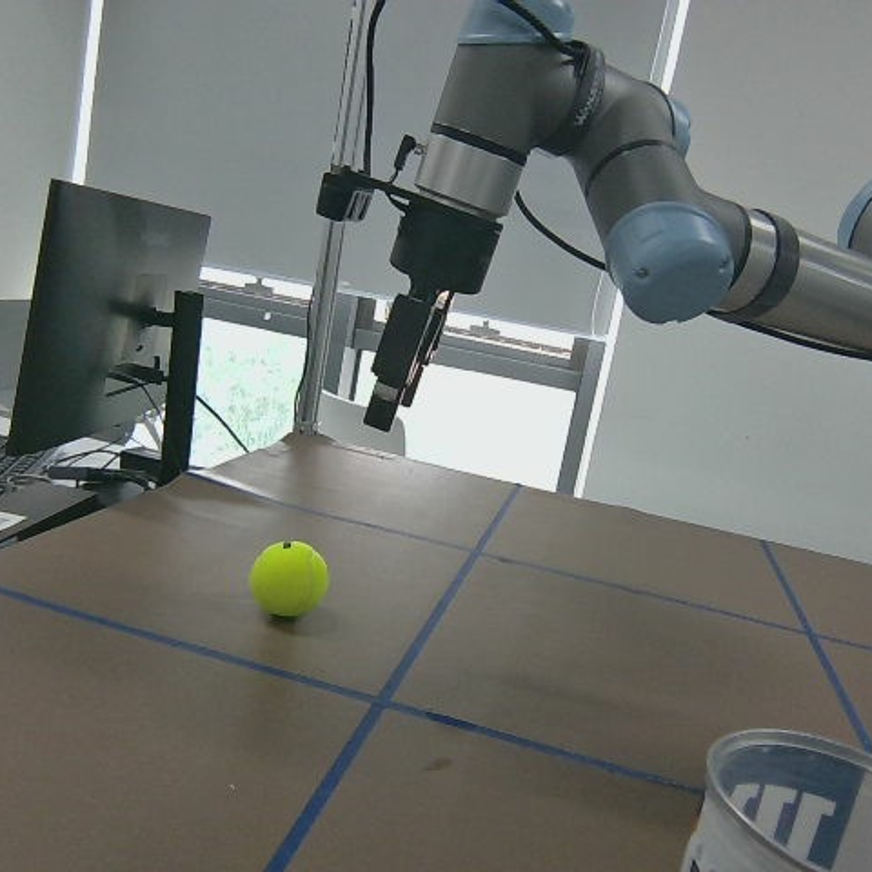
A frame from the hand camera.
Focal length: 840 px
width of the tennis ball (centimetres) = 6.8
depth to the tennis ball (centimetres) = 73.7
